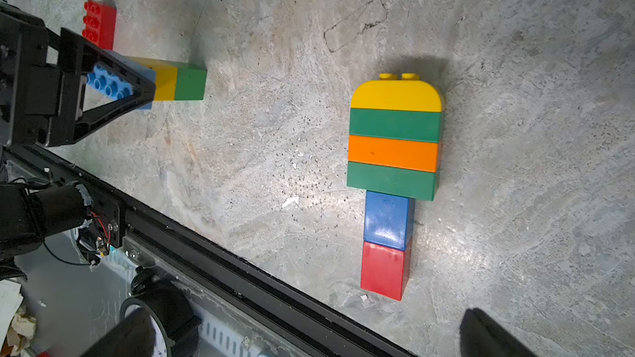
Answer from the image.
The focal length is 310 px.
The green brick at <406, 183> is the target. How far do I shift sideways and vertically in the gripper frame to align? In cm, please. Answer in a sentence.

The alignment correction needed for the green brick at <406, 183> in gripper coordinates is 7.2 cm to the right and 2.9 cm down.

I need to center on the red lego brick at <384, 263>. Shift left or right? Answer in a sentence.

I'd say right.

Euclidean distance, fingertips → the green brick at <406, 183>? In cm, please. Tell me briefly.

Something like 14.8 cm.

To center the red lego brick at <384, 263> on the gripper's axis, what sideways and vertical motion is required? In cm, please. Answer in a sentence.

Go 6.1 cm to the right and 8.9 cm down.

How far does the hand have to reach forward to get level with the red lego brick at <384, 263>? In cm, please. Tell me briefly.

Looks like 11.5 cm.

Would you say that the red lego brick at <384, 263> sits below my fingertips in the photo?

No.

